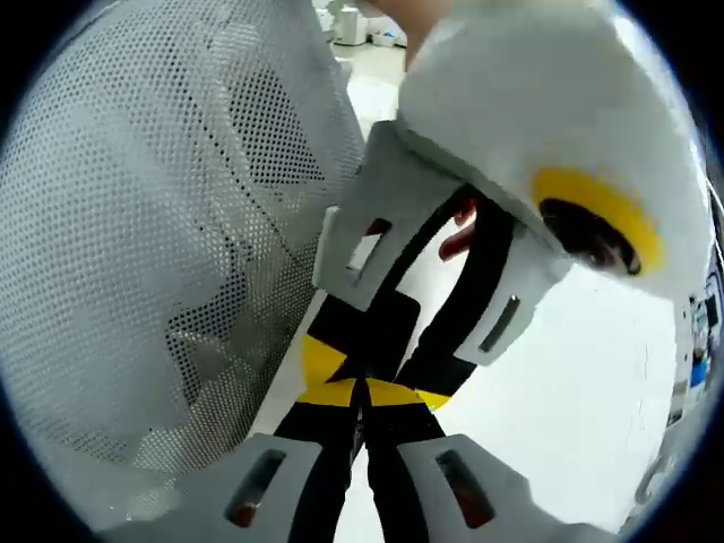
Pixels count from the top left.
Q1. I'd like the distance from the camera to the spot at pixel column 376, row 213. Measure in centimeters.
A1. 7.4

Q2. Tell me the distance between the camera and the spot at pixel column 491, row 291. Measure in centimeters.
A2. 7.9

Q3. Which is closest to the camera between the spot at pixel column 544, row 367 and the spot at pixel column 520, row 326?
A3. spot at pixel column 520, row 326

